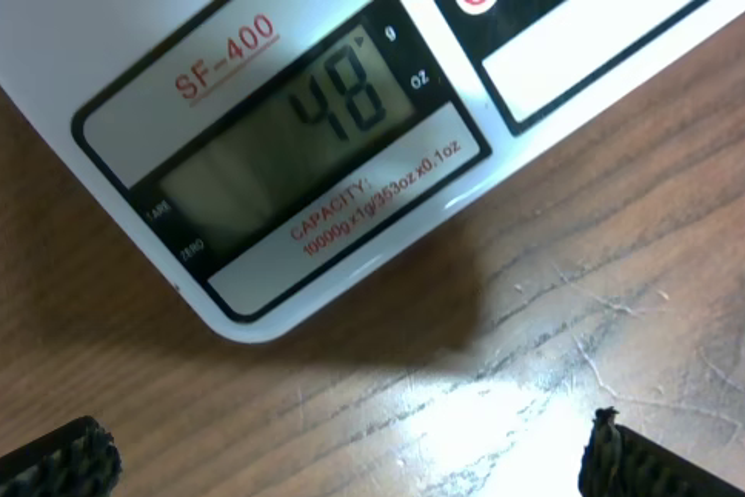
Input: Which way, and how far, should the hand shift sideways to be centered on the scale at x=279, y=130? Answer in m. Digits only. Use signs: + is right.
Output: -0.014
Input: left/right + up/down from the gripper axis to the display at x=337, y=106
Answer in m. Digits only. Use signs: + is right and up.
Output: (-0.002, 0.059)
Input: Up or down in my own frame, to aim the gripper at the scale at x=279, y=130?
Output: up
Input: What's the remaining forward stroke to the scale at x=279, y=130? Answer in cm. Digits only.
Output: 3.4
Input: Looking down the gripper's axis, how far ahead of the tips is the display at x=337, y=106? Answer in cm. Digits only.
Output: 3.6
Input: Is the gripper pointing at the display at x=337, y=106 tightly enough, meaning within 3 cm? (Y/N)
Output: N
